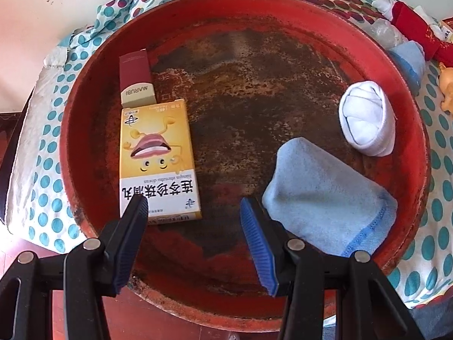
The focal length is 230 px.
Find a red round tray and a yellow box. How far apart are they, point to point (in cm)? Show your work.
Red round tray: pixel (261, 67), depth ~ 22.2 cm
Yellow box: pixel (155, 151), depth ~ 15.4 cm
Offset across the image ~ 12.4 cm
Depth offset = 22.2 - 15.4 = 6.8 cm
Distance = sqrt(offset across the image**2 + depth offset**2) = sqrt(12.4**2 + 6.8**2) = 14.1 cm
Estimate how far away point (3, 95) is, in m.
0.808
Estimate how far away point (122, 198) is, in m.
0.139
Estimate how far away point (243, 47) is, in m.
0.238
